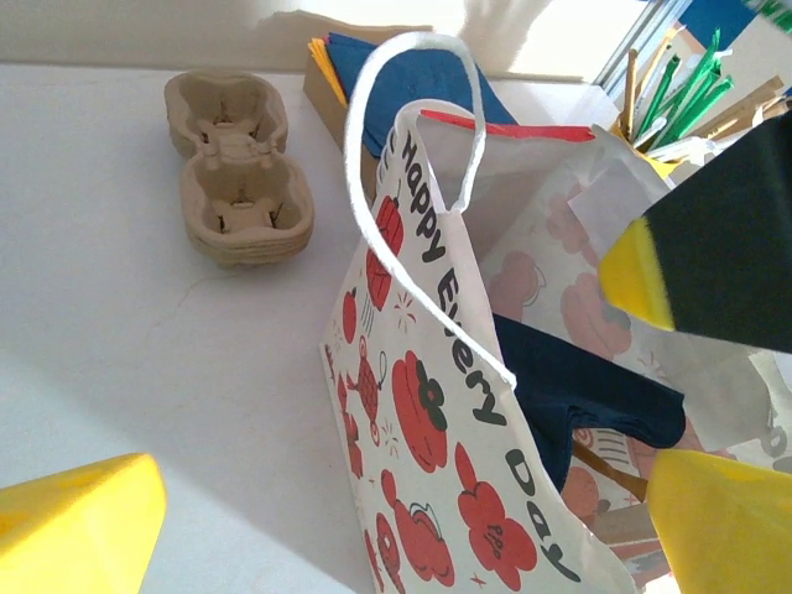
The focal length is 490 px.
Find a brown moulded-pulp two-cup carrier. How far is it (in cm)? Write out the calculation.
Location: (245, 194)
Edge pixels: (182, 175), (289, 157)
Size in the image = sqrt((289 - 182)^2 + (175 - 157)^2) = 109 px
Physical size ≈ 9.3 cm
Distance from the camera = focal length * physical size / size in the image = 490 * 9.3 / 109 = 41.8 cm
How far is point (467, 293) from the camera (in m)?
0.177
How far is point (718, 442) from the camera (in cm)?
22.2
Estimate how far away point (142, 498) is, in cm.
8.8
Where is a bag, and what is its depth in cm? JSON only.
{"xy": [458, 501], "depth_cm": 20.4}
